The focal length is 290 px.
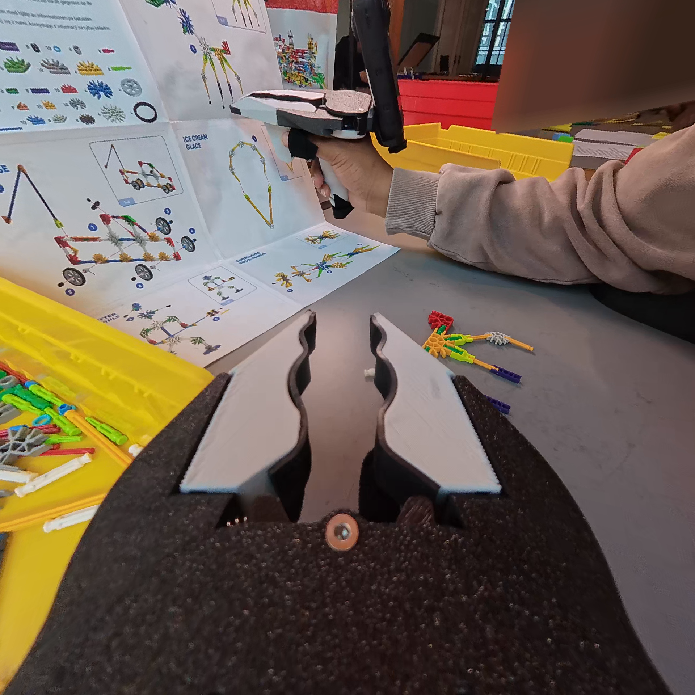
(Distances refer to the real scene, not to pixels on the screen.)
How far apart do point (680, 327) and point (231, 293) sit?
1.492ft

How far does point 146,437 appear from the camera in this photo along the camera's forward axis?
17.5 cm

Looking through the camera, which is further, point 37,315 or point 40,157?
point 40,157

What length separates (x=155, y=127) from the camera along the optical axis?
287mm

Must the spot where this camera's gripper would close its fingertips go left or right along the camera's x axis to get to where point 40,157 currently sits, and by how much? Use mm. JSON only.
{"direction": "left", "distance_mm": 248}

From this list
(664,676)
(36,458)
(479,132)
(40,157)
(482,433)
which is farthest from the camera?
(479,132)

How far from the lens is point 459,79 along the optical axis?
3369mm

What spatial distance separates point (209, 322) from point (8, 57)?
23.2cm

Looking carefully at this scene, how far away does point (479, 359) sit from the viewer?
0.850ft

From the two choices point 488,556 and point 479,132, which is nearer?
point 488,556

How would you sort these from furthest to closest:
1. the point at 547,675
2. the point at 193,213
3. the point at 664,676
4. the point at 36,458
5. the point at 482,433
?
the point at 193,213, the point at 36,458, the point at 664,676, the point at 482,433, the point at 547,675

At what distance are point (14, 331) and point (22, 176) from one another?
0.154 metres

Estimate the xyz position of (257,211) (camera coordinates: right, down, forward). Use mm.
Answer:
(-121, -183, 393)

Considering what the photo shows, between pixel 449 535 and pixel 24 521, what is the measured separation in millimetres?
218

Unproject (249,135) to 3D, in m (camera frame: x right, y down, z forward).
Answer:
(-0.122, -0.266, 0.366)

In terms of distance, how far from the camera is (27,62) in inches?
8.72

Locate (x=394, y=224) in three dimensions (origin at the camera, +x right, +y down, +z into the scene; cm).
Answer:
(5.9, -15.7, 37.3)

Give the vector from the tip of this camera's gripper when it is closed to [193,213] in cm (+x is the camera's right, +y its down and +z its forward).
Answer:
(-17.8, -14.1, 18.5)

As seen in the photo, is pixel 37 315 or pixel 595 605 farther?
pixel 37 315

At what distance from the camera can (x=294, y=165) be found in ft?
1.381

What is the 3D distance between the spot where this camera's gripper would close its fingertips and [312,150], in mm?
297

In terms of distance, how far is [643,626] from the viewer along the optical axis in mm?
134

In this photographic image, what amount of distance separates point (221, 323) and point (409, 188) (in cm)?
26.7

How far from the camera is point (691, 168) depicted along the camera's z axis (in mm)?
238

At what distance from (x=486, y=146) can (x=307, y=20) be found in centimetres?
36.9

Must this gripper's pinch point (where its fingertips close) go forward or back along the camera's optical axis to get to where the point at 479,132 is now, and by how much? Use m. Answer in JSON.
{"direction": "forward", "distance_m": 0.415}

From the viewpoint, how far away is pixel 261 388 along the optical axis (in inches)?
3.54
